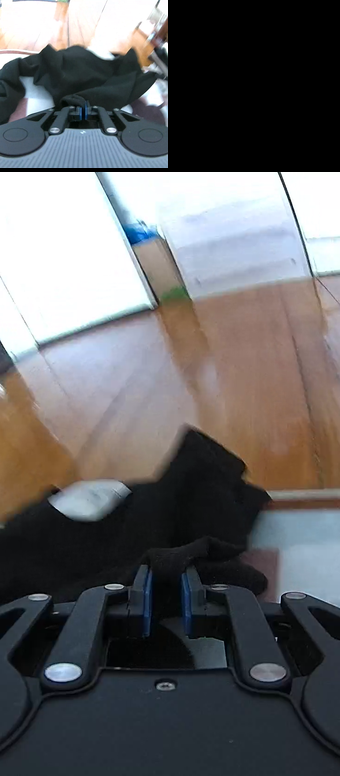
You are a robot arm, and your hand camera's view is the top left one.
the wooden floor @ (17, 28)–point (136, 144) distance: 59.4cm
closest between point (136, 144) and the wooden floor @ (17, 28): point (136, 144)
3D dist point (45, 84) to point (58, 131): 14.7cm
point (23, 29) camera range: 35.8cm
